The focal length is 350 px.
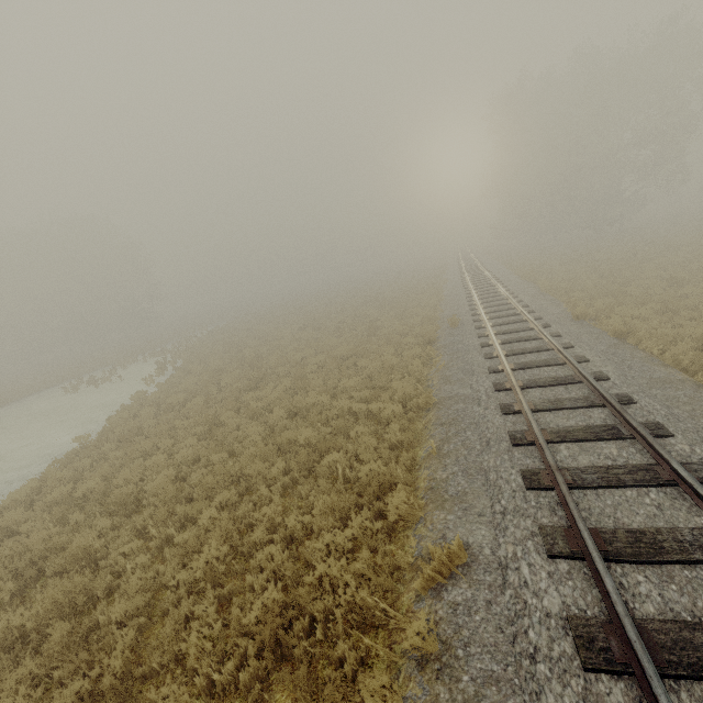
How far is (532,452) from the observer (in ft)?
20.8

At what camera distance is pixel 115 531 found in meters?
7.63

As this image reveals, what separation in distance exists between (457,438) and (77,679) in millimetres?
6906

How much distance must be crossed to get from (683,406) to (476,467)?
427 centimetres

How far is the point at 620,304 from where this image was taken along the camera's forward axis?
13.8 metres

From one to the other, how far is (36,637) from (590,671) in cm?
776

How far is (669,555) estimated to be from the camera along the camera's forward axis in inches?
157

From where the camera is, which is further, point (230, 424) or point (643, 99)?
point (643, 99)

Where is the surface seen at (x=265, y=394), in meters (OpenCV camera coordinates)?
(-3.36, 1.69, 13.71)

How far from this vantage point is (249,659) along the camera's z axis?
427 cm

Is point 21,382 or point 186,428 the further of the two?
point 21,382

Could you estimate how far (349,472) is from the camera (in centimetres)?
771

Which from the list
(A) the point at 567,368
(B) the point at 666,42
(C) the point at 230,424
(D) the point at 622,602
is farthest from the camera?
(B) the point at 666,42

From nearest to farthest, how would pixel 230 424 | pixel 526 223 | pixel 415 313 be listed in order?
pixel 230 424 → pixel 415 313 → pixel 526 223

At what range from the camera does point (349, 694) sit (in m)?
3.67

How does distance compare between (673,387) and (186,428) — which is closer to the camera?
(673,387)

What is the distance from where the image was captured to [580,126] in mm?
34531

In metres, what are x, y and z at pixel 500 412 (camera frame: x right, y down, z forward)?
(3.34, 1.37, 7.88)

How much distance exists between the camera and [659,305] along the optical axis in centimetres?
1273
